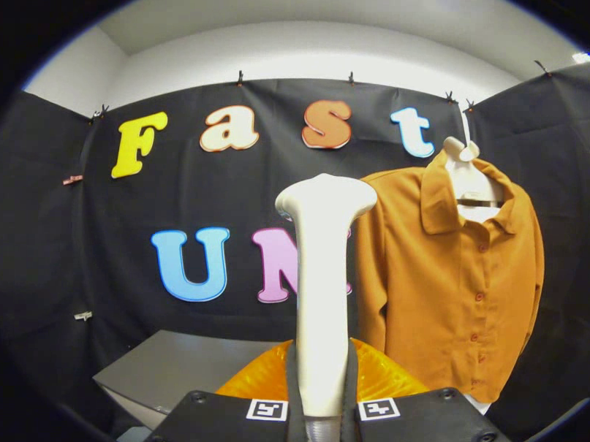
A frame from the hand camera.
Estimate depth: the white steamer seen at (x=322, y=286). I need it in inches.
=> 5.0 inches
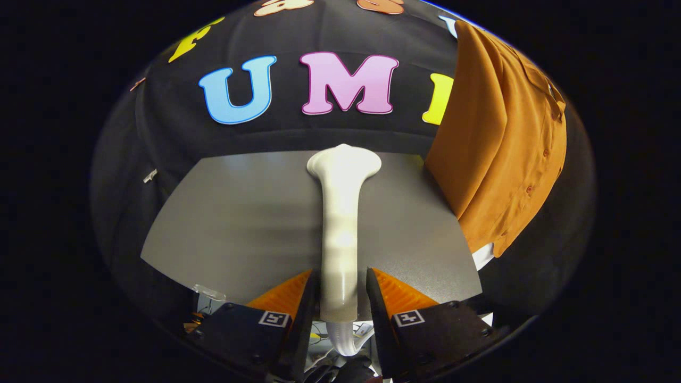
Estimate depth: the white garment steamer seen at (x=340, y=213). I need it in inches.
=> 6.9 inches
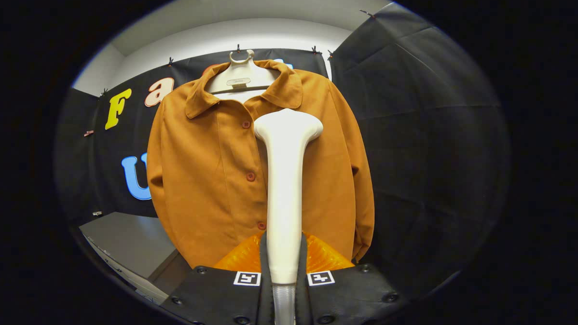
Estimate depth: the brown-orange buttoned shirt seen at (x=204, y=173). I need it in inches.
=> 9.4 inches
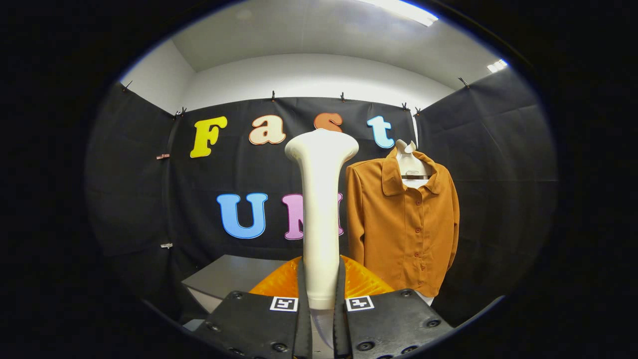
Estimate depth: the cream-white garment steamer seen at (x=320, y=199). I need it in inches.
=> 5.3 inches
